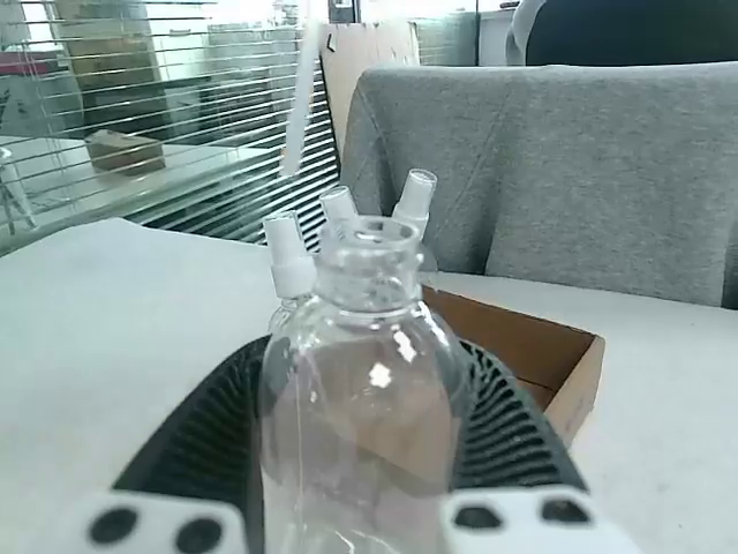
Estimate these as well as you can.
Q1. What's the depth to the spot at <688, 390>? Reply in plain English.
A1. The estimated depth of the spot at <688, 390> from the camera is 0.398 meters.

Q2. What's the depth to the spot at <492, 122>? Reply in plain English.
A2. The estimated depth of the spot at <492, 122> from the camera is 0.505 meters.

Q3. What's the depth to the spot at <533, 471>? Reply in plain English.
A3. The estimated depth of the spot at <533, 471> from the camera is 0.086 meters.

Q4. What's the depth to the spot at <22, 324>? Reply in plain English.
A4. The estimated depth of the spot at <22, 324> from the camera is 0.560 meters.

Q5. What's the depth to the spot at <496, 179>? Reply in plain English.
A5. The estimated depth of the spot at <496, 179> from the camera is 0.524 meters.

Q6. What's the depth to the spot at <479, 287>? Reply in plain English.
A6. The estimated depth of the spot at <479, 287> from the camera is 0.565 meters.

